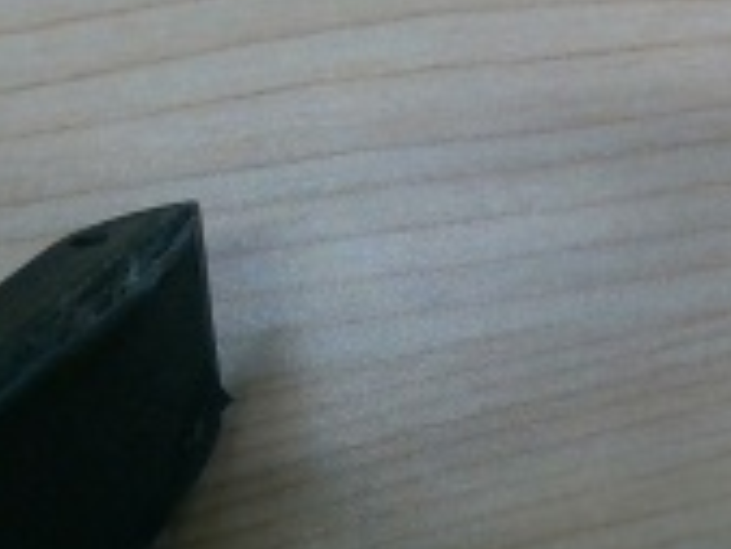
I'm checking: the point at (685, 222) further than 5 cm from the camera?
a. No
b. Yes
b. Yes
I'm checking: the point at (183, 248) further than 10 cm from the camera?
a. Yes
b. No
b. No
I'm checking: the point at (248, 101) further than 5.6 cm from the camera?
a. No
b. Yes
b. Yes
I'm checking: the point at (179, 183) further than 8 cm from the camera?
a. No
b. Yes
b. Yes
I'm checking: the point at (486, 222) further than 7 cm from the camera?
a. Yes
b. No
a. Yes
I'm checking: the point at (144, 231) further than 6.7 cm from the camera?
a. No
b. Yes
b. Yes
